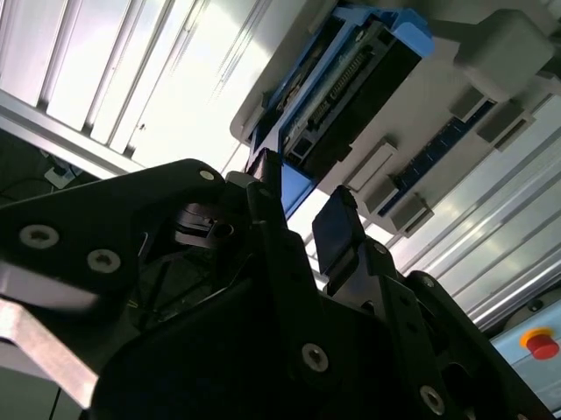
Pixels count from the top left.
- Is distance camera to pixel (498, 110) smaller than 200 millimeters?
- No
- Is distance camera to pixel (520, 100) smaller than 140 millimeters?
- No
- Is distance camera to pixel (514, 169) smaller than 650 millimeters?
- Yes
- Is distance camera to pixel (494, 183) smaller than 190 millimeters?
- No
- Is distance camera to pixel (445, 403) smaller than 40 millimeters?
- No
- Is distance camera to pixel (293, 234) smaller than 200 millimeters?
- Yes
